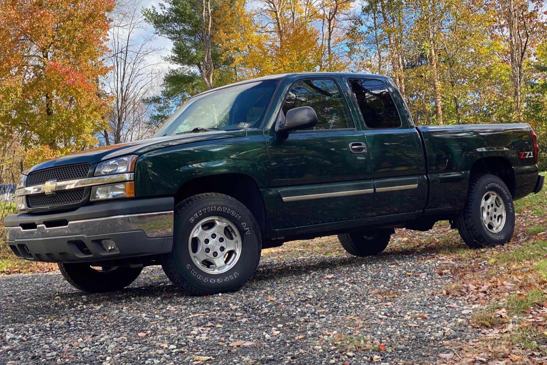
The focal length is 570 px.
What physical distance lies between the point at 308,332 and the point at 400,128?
11.0 feet

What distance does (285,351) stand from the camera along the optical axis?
354cm

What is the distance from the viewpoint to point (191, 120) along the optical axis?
6047 millimetres

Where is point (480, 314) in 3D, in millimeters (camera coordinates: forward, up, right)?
(3996, -930, 1453)

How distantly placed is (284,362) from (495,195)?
5.04 m

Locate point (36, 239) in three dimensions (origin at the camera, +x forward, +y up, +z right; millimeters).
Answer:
(4902, -494, -2047)

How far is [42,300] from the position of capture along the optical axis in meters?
5.82

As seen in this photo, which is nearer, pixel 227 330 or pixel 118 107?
pixel 227 330

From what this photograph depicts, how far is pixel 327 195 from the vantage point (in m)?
5.72

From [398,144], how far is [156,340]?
3673 millimetres

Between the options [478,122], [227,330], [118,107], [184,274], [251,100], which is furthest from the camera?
[118,107]

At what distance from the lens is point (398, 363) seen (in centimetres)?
324

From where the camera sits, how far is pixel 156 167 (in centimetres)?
477

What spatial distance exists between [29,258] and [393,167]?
12.5ft

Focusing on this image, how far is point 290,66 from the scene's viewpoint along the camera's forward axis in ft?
89.5

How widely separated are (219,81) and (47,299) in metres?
34.9

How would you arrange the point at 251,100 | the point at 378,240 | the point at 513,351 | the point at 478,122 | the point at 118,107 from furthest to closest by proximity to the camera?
the point at 118,107, the point at 478,122, the point at 378,240, the point at 251,100, the point at 513,351

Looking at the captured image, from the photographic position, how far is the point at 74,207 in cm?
473

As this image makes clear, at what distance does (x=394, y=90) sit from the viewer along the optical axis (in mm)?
6875

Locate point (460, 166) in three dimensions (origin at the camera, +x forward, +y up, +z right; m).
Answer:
(6.95, 0.20, 2.29)

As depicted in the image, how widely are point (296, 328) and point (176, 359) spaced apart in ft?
3.18

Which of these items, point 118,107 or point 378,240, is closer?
point 378,240

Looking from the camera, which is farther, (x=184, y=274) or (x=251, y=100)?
(x=251, y=100)
